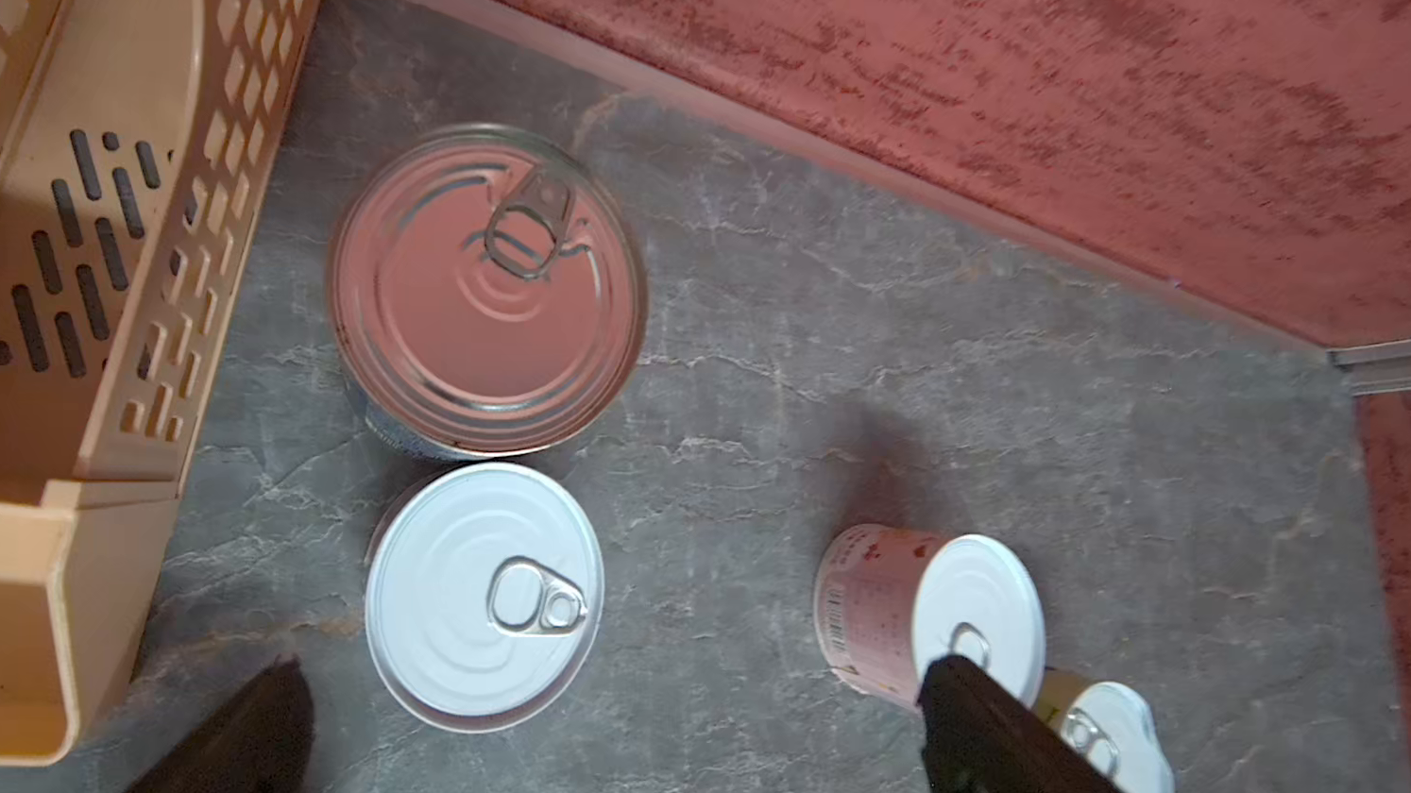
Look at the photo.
To fit around the can near (486, 278), the fingers should spread 8.5 cm.
The can near (486, 278) sits 17.5 cm from the camera.
